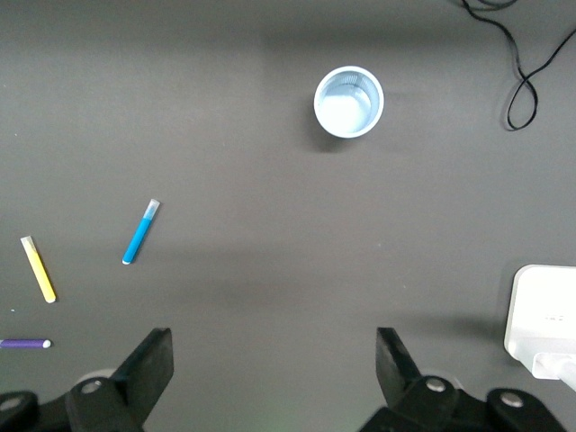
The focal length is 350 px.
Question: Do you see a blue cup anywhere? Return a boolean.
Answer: True

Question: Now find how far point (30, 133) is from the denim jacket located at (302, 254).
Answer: Not in the image

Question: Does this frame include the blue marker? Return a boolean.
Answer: True

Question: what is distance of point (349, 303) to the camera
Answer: 61.5 centimeters

